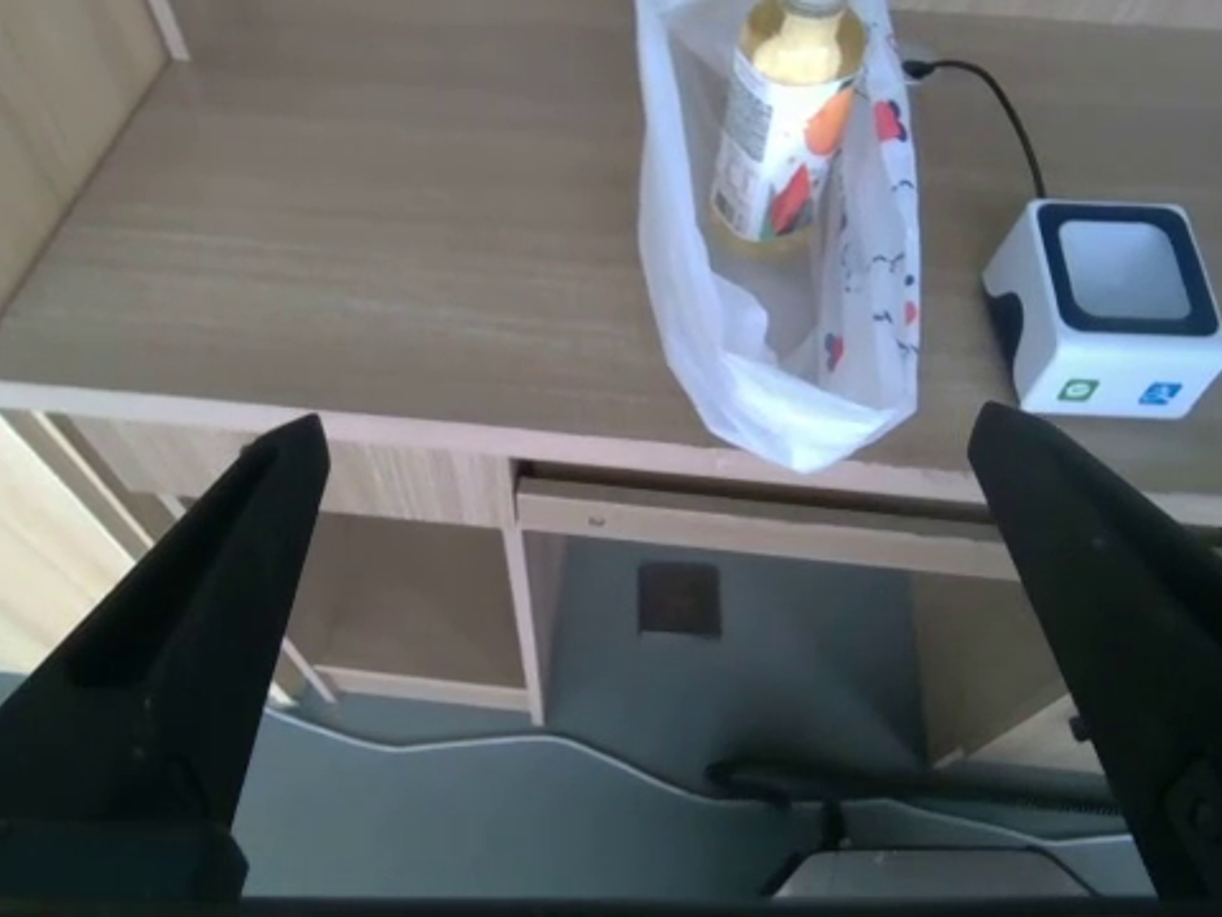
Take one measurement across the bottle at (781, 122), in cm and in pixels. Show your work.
Actual size ≈ 6.8 cm
Opposite edges: (726, 109), (842, 138)
Size in the image = √((842 − 726)² + (138 − 109)²) = 120 px
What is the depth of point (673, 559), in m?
1.213
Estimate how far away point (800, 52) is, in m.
0.438
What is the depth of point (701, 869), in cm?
99.7
